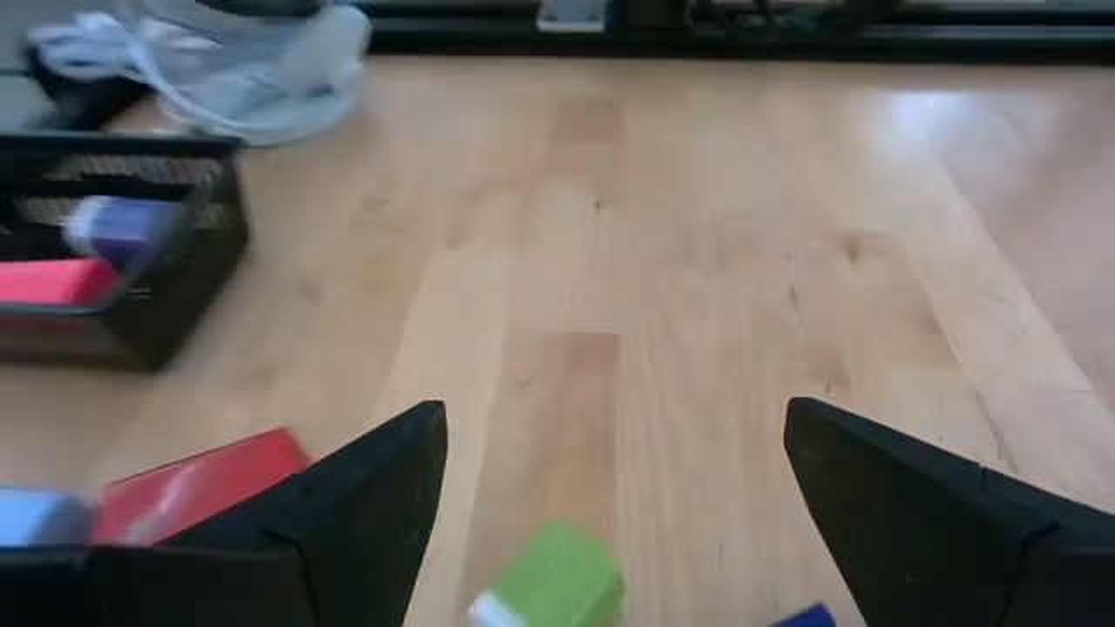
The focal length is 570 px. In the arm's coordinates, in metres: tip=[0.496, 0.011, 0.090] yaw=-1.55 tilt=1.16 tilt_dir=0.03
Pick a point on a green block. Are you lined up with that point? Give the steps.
Green block: pixel (554, 580)
Going straight down, the gripper lands at: (602, 558)
Offset right in the image ≈ -0.013 m
Offset up in the image ≈ -0.006 m
Image right, in the arm's axes = (cos(yaw), sin(yaw)) = (cos(-1.55), sin(-1.55)) = (0.021, -1.000)
Image up, in the arm's axes = (-sin(yaw), cos(yaw)) = (1.000, 0.021)
Move = offset right × image right + offset up × image up = -0.013 × (0.021, -1.000) + (-0.006) × (1.000, 0.021) = (-0.006, 0.013) m
Goal = tip + move = (0.496, 0.011) + (-0.006, 0.013) = (0.490, 0.024) m
Distance to move = √((-0.006)² + 0.013²) = 0.014 m
Lined up (within 0.02 m)? 0.014 < 0.02, so yes
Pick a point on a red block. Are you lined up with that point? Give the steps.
Red block: pixel (201, 488)
Going straight down, the gripper lands at: (602, 558)
Offset right in the image ≈ -0.121 m
Offset up in the image ≈ 0.022 m
Image right, in the arm's axes = (cos(yaw), sin(yaw)) = (cos(-1.55), sin(-1.55)) = (0.021, -1.000)
Image up, in the arm's axes = (-sin(yaw), cos(yaw)) = (1.000, 0.021)
Move = offset right × image right + offset up × image up = -0.121 × (0.021, -1.000) + 0.022 × (1.000, 0.021) = (0.019, 0.121) m
Goal = tip + move = (0.496, 0.011) + (0.019, 0.121) = (0.515, 0.132) m
Distance to move = √(0.019² + 0.121²) = 0.122 m
Lined up (within 0.02 m)? 0.122 ≥ 0.02, so no
